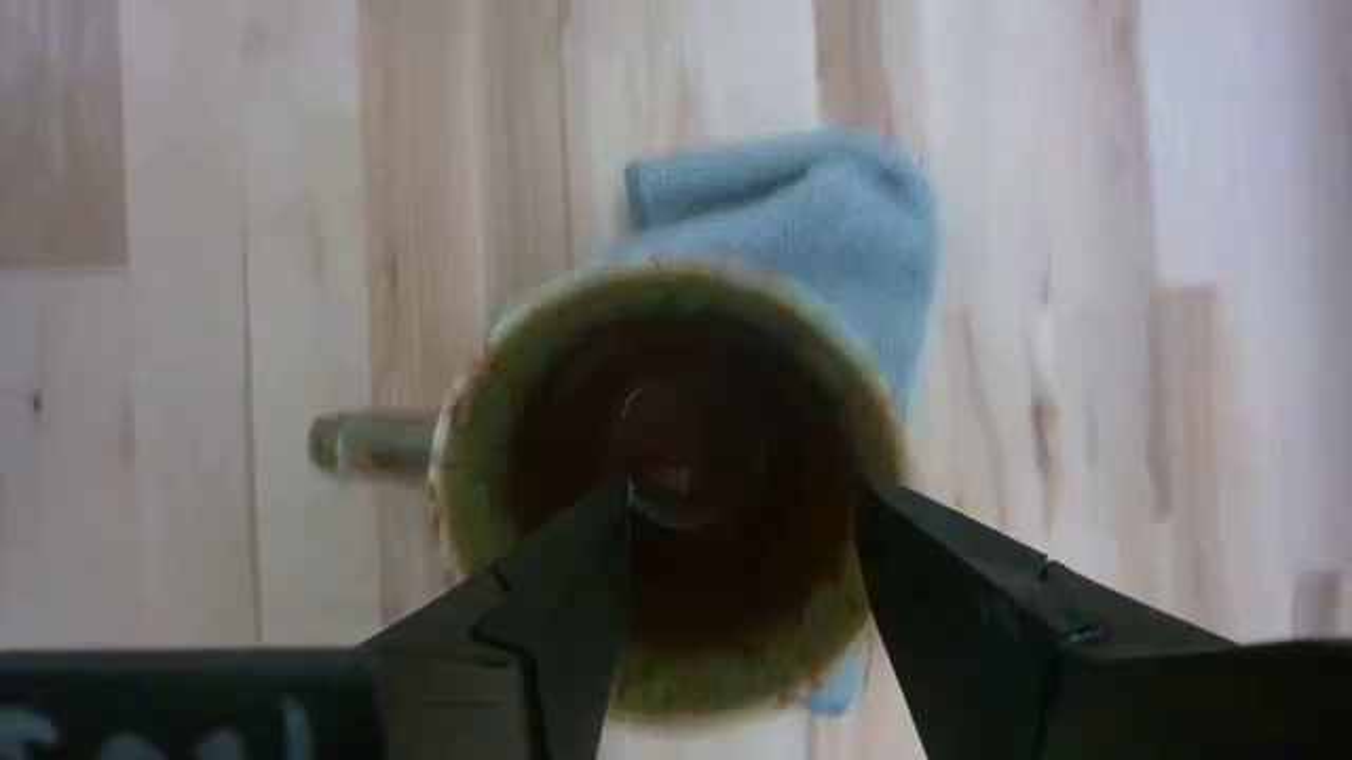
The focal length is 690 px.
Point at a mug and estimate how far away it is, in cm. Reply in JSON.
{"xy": [672, 370], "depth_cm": 24.5}
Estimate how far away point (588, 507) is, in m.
0.093
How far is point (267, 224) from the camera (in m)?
0.255
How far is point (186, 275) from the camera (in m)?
0.253
